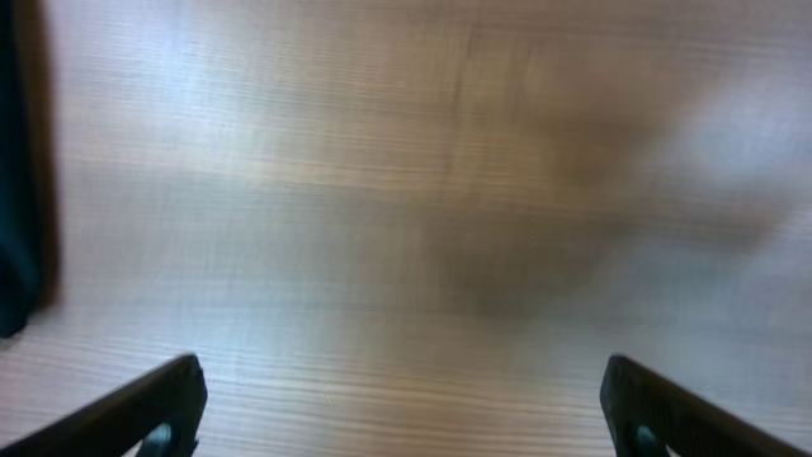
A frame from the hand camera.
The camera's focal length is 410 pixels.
end effector lateral offset to the black garment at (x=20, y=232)	Left 228mm.
the black garment along-axis offset from fingertips	144mm.
